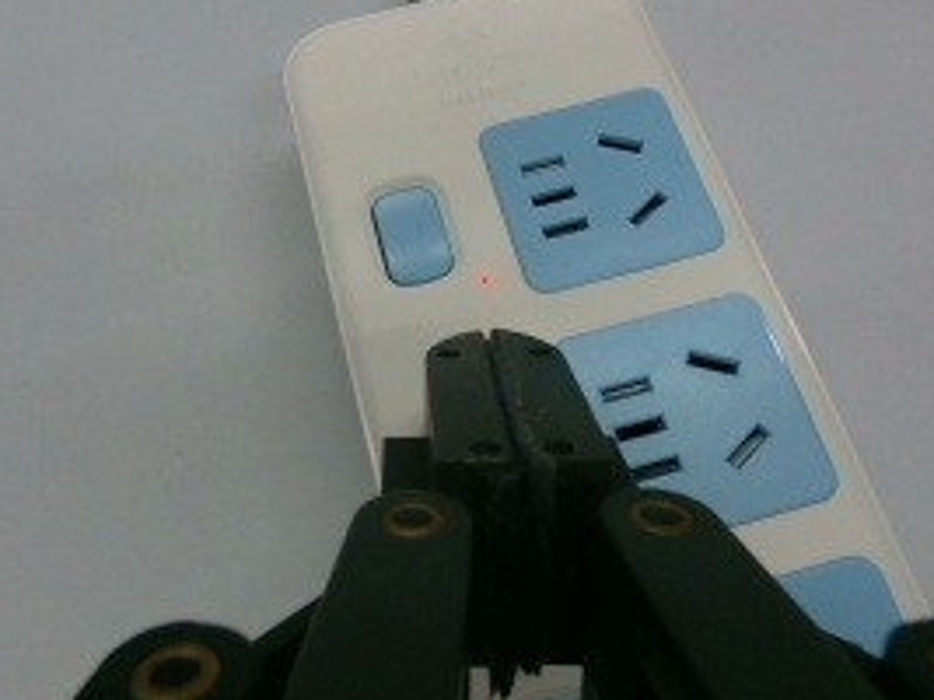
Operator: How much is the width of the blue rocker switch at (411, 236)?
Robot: 0.4 in
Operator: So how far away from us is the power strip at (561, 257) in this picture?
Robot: 4.9 in
